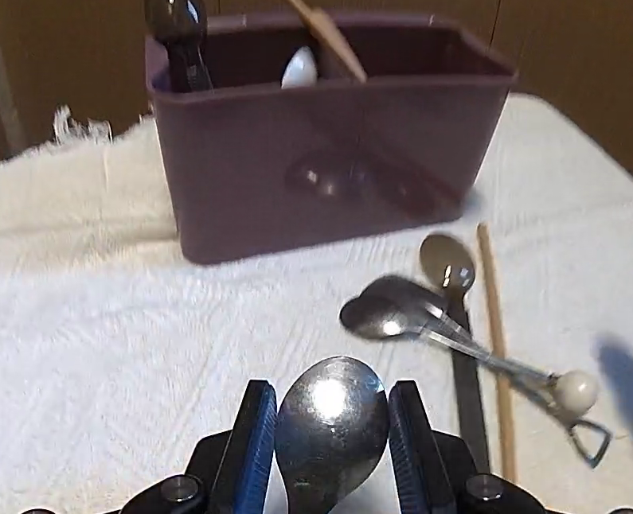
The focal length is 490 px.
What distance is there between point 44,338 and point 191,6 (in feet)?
0.645

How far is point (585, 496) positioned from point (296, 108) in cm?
22.2

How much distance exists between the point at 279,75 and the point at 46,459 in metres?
0.236

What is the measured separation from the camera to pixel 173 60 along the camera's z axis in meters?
0.240

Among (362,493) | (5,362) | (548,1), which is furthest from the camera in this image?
(548,1)

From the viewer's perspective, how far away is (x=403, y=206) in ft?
0.929

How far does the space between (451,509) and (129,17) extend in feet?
2.995

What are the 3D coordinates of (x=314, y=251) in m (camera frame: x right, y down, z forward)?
(-0.001, -0.003, 0.284)

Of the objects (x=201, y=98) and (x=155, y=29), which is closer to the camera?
(x=201, y=98)

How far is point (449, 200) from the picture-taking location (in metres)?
0.294

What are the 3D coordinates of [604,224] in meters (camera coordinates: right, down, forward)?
(0.213, -0.025, 0.318)

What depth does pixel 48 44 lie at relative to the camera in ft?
2.672

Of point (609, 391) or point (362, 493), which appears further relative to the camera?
point (609, 391)

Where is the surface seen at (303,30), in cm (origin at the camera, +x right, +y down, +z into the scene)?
(-0.8, -12.8, 25.7)

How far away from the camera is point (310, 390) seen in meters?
0.124

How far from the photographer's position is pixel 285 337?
241 mm

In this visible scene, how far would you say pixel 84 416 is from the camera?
202 millimetres

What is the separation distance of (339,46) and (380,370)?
17.4 cm

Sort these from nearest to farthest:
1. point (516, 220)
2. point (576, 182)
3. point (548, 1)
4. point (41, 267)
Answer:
point (41, 267)
point (516, 220)
point (576, 182)
point (548, 1)

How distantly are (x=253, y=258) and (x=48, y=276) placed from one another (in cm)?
12.5

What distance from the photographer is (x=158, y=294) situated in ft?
0.841

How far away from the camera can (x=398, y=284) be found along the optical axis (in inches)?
10.42

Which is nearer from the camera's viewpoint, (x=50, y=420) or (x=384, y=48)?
(x=50, y=420)
